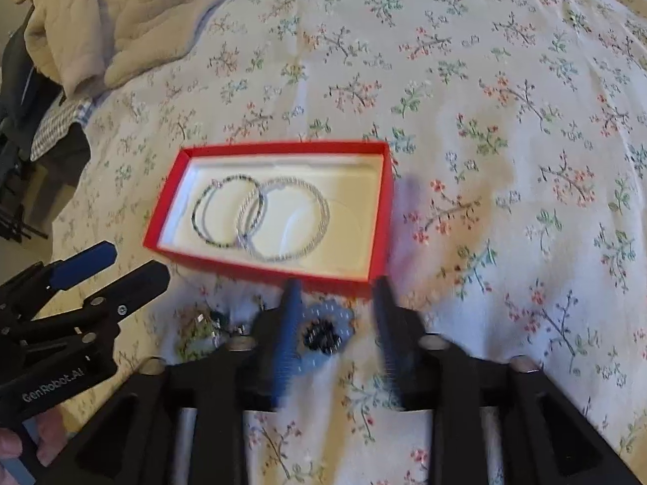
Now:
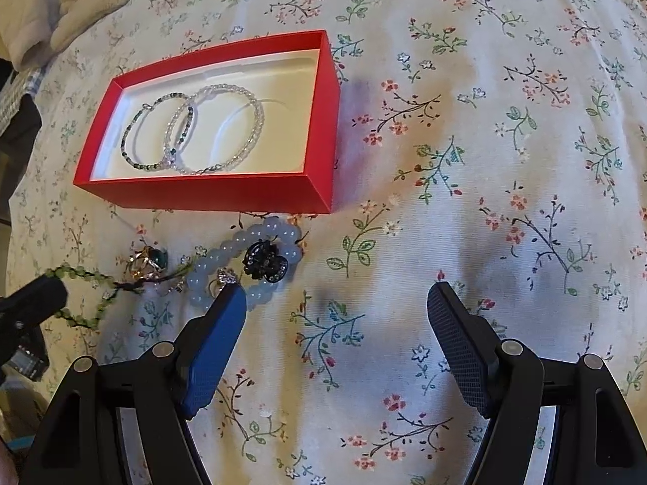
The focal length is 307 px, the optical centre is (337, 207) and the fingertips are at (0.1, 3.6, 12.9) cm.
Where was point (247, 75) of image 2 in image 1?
[313, 171]
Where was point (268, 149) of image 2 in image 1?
[333, 245]
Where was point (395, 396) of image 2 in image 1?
[420, 450]
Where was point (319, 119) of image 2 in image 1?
[380, 228]
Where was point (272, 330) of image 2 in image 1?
[322, 392]
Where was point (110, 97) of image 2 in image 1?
[179, 166]
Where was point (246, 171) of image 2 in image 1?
[315, 268]
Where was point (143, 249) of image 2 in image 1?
[205, 310]
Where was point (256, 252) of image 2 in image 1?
[316, 330]
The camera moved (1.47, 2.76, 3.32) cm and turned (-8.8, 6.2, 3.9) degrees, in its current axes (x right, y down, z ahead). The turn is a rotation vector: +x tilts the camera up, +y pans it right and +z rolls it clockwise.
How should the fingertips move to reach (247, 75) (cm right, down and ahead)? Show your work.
Same point in image 1: (313, 171)
Lens distortion: too large to triangulate
Depth by eye ≈ 17.5 cm
Right of the camera ≈ -5.7 cm
Down from the camera ≈ -8.4 cm
Offset = (right, down, depth) - fingertips = (-5.7, -8.4, 17.5) - (0.1, 3.6, 12.9) = (-5.8, -12.0, 4.6) cm
If I closed now, would that point be between the fingertips? no
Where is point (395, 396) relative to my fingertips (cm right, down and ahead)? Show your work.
Same point in image 1: (420, 450)
Lens distortion: too large to triangulate
Depth by eye ≈ 13.8 cm
Right of the camera ≈ 3.1 cm
Down from the camera ≈ 10.0 cm
Offset = (right, down, depth) - fingertips = (3.1, 10.0, 13.8) - (0.1, 3.6, 12.9) = (3.0, 6.4, 0.9) cm
If I closed now, would that point be between the fingertips? no
